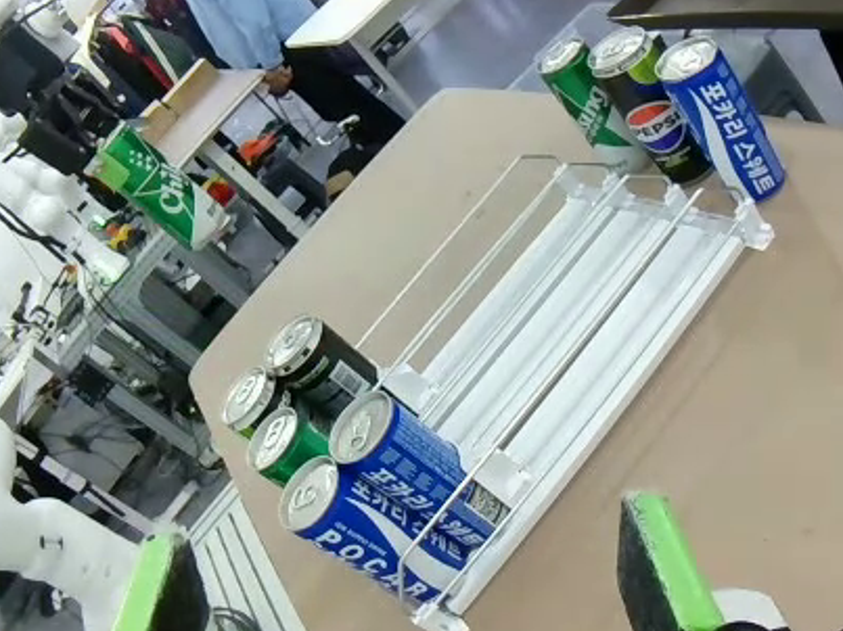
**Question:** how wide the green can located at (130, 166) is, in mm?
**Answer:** 45 mm.

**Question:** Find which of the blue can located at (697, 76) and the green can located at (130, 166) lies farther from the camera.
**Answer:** The green can.

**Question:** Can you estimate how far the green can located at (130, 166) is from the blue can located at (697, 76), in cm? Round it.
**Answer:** 47 cm.

